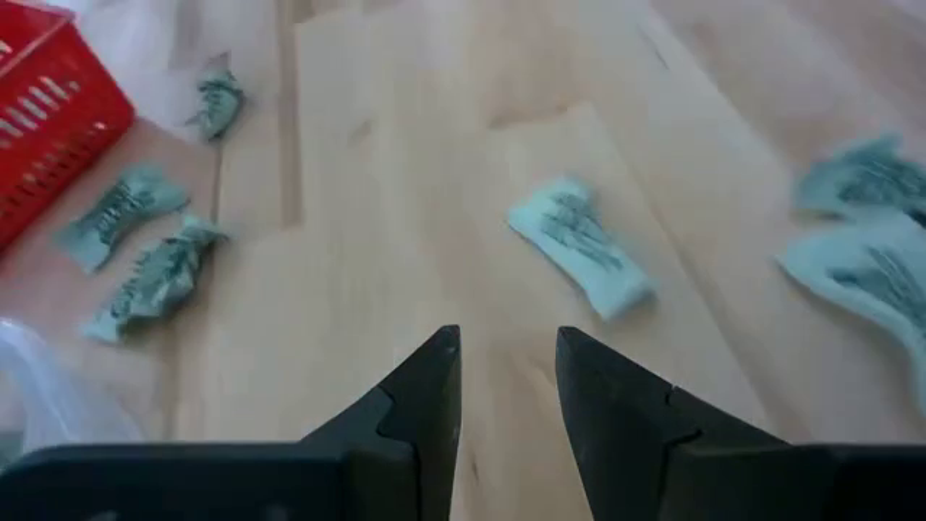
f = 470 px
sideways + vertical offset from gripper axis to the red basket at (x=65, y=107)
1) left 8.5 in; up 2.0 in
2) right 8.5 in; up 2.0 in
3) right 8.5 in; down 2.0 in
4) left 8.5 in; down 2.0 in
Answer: 1
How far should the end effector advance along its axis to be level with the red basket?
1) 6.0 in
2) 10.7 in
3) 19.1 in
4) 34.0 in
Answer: 1
